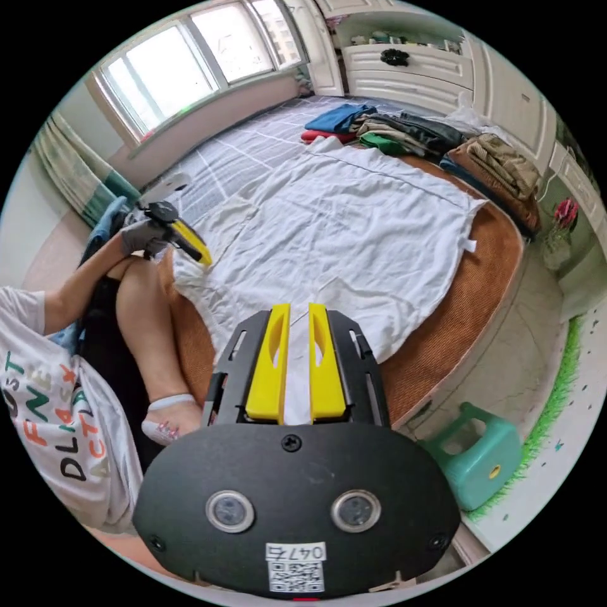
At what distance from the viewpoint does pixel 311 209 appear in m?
0.348

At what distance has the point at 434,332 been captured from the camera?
0.712 feet

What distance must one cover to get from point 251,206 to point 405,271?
15.33 inches

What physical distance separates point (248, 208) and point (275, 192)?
84 mm

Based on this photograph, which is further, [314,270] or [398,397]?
[314,270]

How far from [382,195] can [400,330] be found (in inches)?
12.24

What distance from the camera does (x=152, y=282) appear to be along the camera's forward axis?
296mm

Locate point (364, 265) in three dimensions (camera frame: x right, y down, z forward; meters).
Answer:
(0.096, -0.068, 0.274)

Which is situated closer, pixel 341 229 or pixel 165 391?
pixel 165 391

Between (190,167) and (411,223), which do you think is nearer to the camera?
(411,223)

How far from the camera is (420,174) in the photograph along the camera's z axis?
0.331 m

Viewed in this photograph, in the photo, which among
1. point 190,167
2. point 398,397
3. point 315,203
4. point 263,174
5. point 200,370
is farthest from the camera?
point 190,167

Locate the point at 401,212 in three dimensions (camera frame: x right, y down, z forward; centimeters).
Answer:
(19.8, -19.7, 30.3)

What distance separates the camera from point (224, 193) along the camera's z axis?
46.5 centimetres

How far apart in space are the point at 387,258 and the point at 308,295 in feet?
0.483

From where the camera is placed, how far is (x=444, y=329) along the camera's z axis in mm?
214

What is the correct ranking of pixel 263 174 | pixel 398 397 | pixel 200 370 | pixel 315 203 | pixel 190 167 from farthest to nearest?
pixel 190 167
pixel 263 174
pixel 315 203
pixel 200 370
pixel 398 397

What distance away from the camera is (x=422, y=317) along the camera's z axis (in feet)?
0.700

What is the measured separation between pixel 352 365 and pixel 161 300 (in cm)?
40.9

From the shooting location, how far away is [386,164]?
0.366m

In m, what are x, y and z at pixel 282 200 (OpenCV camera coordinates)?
(-0.055, -0.259, 0.383)

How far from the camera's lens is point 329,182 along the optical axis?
0.376 metres

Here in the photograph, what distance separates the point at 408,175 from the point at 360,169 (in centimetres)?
12.9
